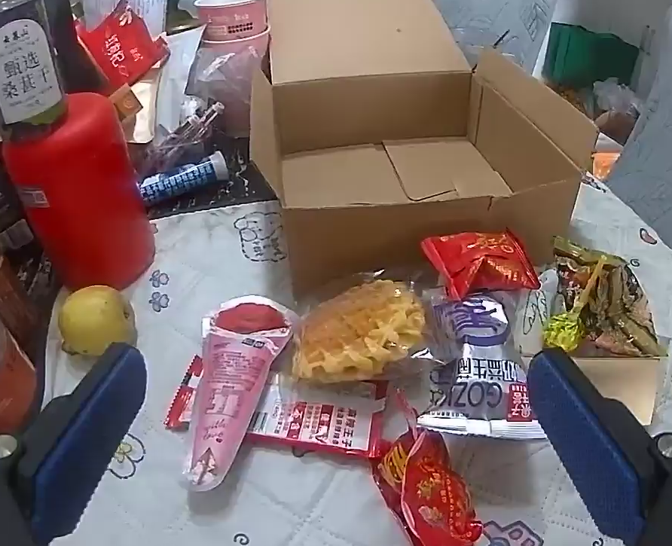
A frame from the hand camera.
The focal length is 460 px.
Estimate the distance between the camera and pixel (x=103, y=38). No need to be exact. Answer: It's about 492 mm away.
Camera-to-pixel (x=377, y=516) range? No need to be exact. Answer: It's 235 mm away.
What's the camera's distance to pixel (x=344, y=103)? No need to be exact. Answer: The camera is 482 mm from pixel (x=344, y=103).
Given 600 mm, is pixel (x=591, y=181) nearer the camera than that? True or false? Answer: true
